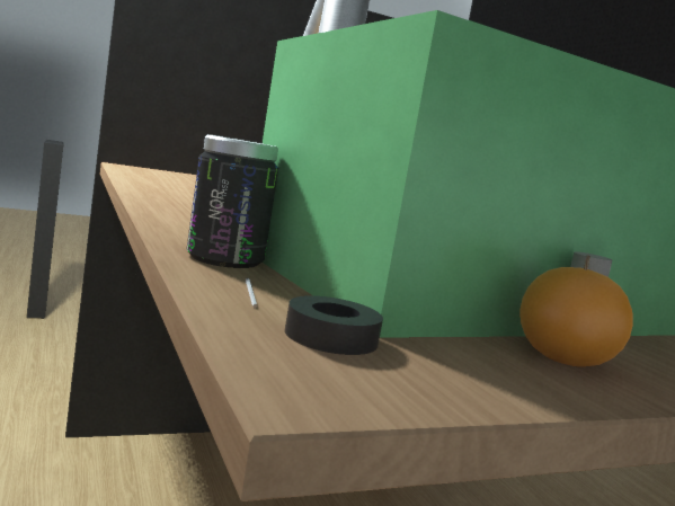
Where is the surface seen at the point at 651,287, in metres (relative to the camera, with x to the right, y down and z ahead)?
(0.288, 0.032, 0.557)

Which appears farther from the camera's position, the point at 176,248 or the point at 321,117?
the point at 176,248

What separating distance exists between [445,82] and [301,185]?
180mm

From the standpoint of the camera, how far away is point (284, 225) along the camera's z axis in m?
0.557

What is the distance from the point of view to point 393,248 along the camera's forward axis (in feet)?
1.331

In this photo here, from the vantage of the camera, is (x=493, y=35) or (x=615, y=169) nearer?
(x=493, y=35)

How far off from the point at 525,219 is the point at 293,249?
0.200 meters

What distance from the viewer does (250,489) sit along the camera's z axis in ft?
0.834

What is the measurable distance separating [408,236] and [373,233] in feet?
0.095

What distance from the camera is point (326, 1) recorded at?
0.990m

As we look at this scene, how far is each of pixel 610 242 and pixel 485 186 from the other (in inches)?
6.08

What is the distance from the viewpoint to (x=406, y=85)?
40.4 cm

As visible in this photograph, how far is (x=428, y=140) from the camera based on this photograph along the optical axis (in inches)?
15.71

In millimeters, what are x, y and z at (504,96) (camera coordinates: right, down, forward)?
(118, -111, 422)

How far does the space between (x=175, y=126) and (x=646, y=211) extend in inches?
46.82

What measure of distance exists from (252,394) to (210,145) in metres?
0.305

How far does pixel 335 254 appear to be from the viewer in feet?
1.550

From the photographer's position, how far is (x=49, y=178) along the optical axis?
2217mm

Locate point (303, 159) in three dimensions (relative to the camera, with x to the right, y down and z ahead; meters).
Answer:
(-0.030, -0.084, 0.531)

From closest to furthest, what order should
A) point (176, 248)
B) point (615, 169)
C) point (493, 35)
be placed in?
point (493, 35) < point (615, 169) < point (176, 248)

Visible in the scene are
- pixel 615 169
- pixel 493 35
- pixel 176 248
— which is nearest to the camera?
pixel 493 35

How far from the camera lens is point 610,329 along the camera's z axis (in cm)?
39.7
